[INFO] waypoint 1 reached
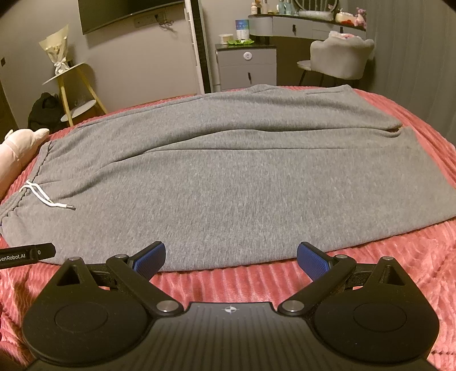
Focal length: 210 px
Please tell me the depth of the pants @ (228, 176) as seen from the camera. ~0.303 m
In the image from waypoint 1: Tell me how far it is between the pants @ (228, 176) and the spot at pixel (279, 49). ~1.417 m
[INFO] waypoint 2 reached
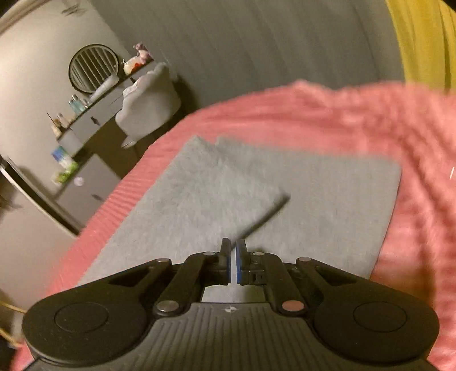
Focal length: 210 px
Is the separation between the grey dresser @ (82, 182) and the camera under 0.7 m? no
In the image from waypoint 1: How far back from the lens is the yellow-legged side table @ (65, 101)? ~1.265 m
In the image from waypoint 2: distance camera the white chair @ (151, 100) ~1.073 m
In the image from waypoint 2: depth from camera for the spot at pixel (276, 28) ~0.684 m
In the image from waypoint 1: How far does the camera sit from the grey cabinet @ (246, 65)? ~1.263 m
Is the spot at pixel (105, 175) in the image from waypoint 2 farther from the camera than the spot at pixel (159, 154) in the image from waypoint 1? yes
